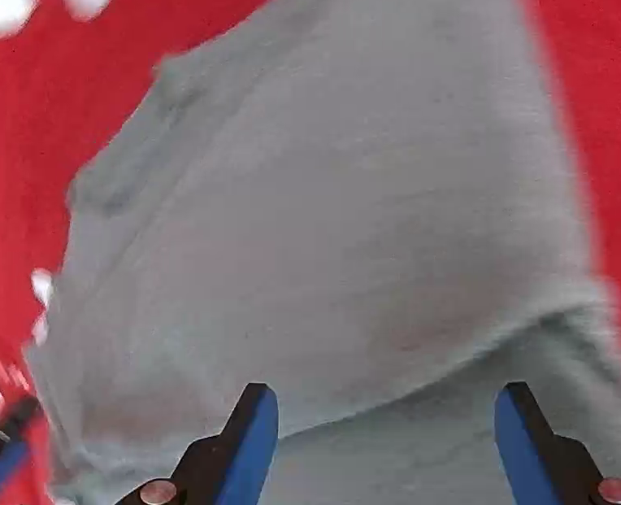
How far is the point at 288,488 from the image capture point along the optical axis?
0.175 m

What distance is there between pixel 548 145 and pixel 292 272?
0.322ft

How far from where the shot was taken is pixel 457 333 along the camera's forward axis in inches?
5.40

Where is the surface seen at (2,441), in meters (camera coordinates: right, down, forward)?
(-0.278, 0.159, 0.357)

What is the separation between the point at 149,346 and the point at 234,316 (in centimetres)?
7.3

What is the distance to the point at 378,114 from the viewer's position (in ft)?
0.541

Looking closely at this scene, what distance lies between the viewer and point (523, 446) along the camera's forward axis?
0.088 metres

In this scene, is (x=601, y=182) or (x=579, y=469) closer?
(x=579, y=469)

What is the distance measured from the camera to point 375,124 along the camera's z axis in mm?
165

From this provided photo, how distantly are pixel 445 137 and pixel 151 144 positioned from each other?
0.183m

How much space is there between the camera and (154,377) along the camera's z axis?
0.792 feet

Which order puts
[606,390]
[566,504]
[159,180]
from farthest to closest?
[159,180], [606,390], [566,504]

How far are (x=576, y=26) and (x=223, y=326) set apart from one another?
0.569 feet

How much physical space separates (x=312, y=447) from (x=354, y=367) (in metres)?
0.036

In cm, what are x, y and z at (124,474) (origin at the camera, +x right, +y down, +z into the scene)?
(-11.6, 13.1, 26.8)

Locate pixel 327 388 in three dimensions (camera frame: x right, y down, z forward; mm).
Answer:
(5, 46, 166)

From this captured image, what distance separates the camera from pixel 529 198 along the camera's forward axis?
13.1 cm

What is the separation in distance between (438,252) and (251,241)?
0.080 m

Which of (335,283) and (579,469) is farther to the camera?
(335,283)

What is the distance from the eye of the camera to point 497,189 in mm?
137

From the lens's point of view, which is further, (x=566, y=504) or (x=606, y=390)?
(x=606, y=390)

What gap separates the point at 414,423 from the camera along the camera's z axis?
14.5 centimetres

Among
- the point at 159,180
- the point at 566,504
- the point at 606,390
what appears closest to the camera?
the point at 566,504
